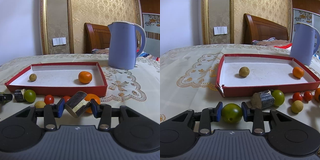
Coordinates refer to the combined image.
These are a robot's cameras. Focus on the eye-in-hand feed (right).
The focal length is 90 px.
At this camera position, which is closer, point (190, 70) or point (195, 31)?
point (190, 70)

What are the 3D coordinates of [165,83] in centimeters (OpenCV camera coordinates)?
(-23.0, 0.9, 21.8)

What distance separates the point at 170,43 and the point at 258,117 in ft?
3.164

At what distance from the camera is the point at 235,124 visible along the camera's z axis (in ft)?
0.464

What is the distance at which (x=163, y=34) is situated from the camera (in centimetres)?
55.1

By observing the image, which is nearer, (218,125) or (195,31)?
(218,125)

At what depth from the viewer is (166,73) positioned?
0.267 m

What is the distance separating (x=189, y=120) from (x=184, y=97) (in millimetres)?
139

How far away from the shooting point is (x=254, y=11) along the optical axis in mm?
1169

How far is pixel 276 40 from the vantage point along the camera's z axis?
147.8 cm

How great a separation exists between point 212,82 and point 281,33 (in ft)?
7.362

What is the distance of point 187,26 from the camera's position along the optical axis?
707mm

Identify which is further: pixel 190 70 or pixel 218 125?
pixel 190 70

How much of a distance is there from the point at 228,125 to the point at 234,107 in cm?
3.9

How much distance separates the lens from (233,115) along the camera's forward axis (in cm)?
12.2

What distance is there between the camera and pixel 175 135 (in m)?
0.044

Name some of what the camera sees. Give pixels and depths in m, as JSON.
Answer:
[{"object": "mandarin", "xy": [298, 72], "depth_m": 0.271}, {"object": "wooden headboard", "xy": [264, 30], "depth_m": 1.380}, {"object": "red tray", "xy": [269, 88], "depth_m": 0.186}, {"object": "green round fruit", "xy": [232, 115], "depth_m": 0.122}, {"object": "brownish round fruit", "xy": [244, 72], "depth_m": 0.256}, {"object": "yellow fruit", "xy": [297, 106], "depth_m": 0.159}]

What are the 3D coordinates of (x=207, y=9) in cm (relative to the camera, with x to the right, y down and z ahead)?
(-30.1, -70.4, 67.4)
